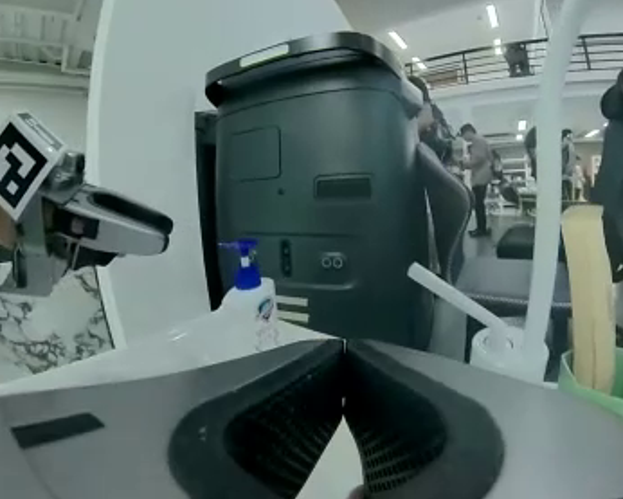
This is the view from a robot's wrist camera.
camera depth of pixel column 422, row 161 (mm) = 625
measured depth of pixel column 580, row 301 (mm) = 150
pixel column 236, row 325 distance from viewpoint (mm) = 329
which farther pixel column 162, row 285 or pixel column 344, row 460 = pixel column 162, row 285
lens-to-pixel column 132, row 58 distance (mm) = 497
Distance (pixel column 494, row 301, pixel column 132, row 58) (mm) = 1055
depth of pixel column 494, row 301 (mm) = 579
